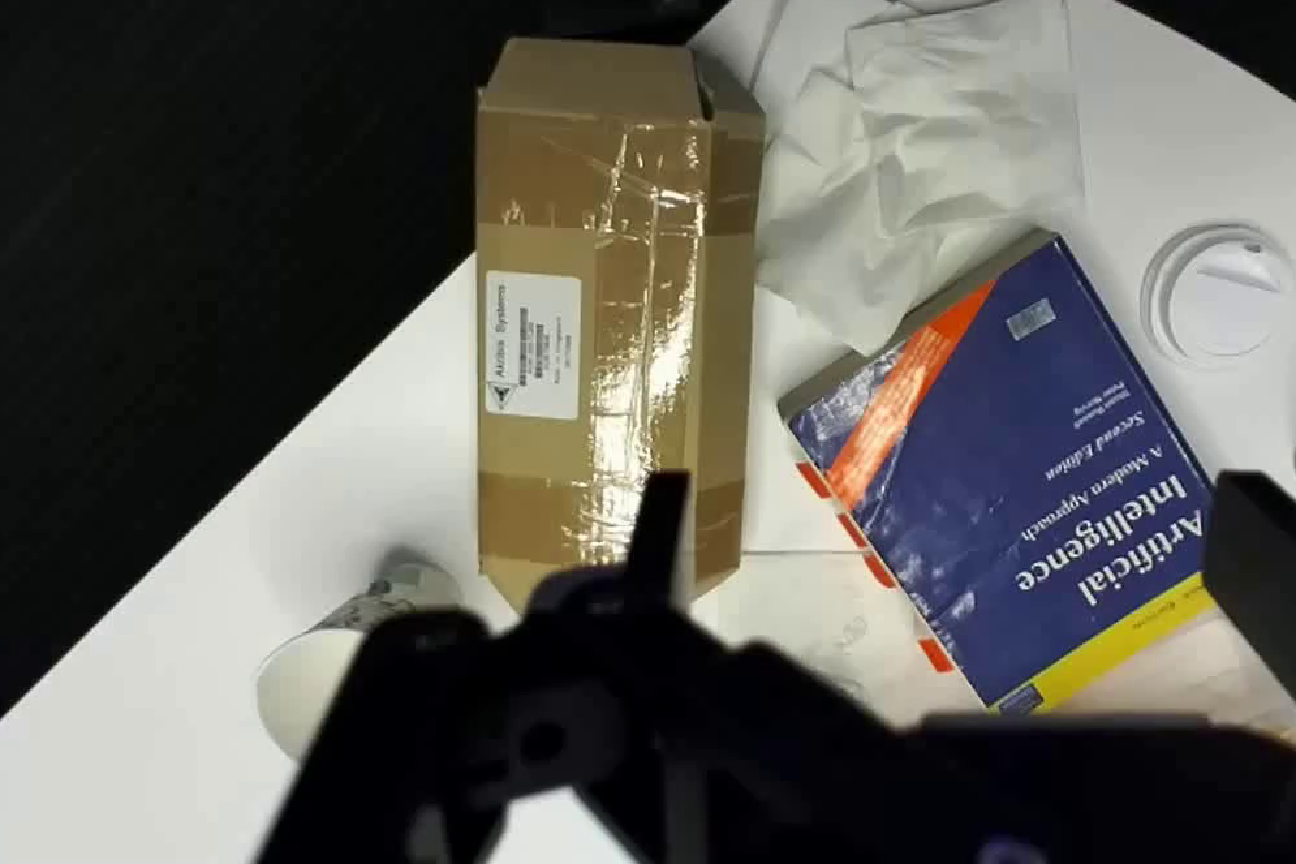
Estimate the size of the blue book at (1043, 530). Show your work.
Physical size ~ 24.4 cm
Edges: (909, 318), (1125, 658)
Apparent size = sqrt((1125 - 909)**2 + (658 - 318)**2) = 403 px
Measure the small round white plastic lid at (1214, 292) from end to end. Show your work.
Physical size ~ 8.8 cm
Edges: (1172, 357), (1257, 229)
Apparent size = sqrt((1257 - 1172)**2 + (357 - 229)**2) = 154 px
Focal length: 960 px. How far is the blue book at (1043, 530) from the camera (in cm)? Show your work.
Distance = focal length * physical size / apparent size = 960 * 24.4 / 403 = 58.1 cm
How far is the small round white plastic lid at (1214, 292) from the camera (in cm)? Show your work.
Distance = focal length * physical size / apparent size = 960 * 8.8 / 154 = 54.9 cm
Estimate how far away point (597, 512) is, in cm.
52.0
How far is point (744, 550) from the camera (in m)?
0.594
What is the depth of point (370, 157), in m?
1.231
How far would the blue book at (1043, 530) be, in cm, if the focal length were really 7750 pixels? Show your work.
Distance = focal length * physical size / apparent size = 7750 * 24.4 / 403 = 469.2 cm
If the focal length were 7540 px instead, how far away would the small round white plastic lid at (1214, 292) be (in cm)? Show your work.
Distance = focal length * physical size / apparent size = 7540 * 8.8 / 154 = 430.9 cm
